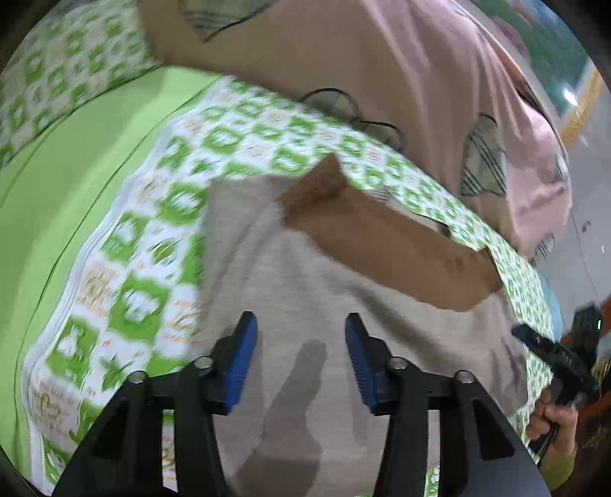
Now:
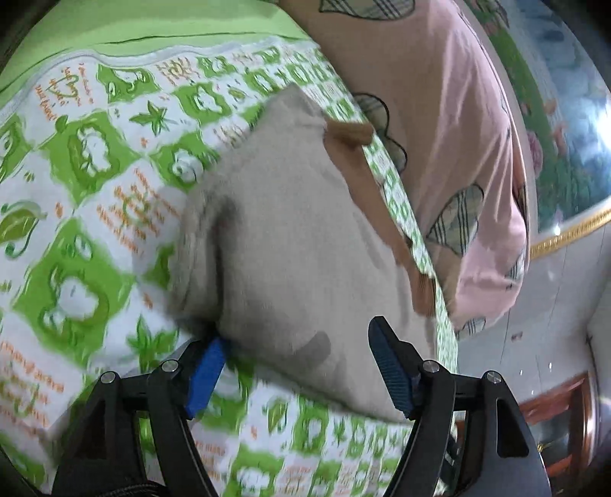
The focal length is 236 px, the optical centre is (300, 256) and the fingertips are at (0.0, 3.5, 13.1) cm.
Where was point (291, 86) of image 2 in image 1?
[217, 186]
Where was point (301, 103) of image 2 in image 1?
[238, 196]
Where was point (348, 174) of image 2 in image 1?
[337, 231]
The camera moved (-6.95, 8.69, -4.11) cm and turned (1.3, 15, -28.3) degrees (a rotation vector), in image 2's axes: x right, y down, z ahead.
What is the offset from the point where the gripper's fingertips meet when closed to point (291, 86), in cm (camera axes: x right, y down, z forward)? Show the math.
In image 1: (217, 186)
Lens distortion: noticeable, but triangulation still works here
Corrected for the turn = (217, 186) rotated by (-1.3, -15, 28.3) degrees = (192, 134)
Disparity in x = 192 − 291 = -99 px
Pixels from centre = 192 − 300 = -108 px
Depth = (focal length × move right − pixels from centre × move ahead) / disparity = (236 × (-6.95) − (-108) × (-4.11)) / (-99) = (-1640.2 − 443.88) / (-99) = -2084.08 / (-99) = 21.1 cm
Right of the camera ≈ -1.0 cm
Down from the camera ≈ -18.6 cm
Offset = (right, down, depth) − fingertips = (-1.0, -18.6, 21.1) − (0.0, 3.5, 13.1) = (-1.0, -22.1, 8.0) cm
Would the fingertips close on that exact spot? no
